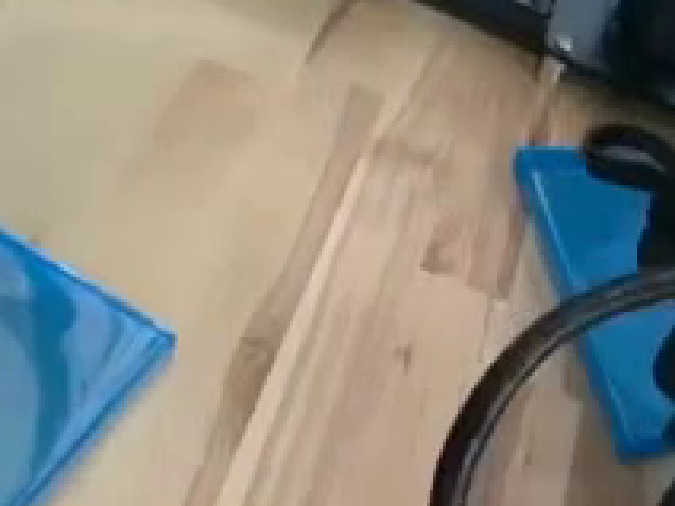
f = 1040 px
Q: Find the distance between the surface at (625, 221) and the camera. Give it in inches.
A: I'd estimate 20.3 in.
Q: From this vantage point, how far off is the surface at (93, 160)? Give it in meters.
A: Looks like 0.476 m.
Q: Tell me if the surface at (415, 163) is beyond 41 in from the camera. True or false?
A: False.
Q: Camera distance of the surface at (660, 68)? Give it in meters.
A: It's roughly 0.574 m from the lens.
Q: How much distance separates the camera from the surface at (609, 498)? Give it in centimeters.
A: It's about 41.9 cm away.
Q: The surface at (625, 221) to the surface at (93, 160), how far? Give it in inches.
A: I get 9.9 in.
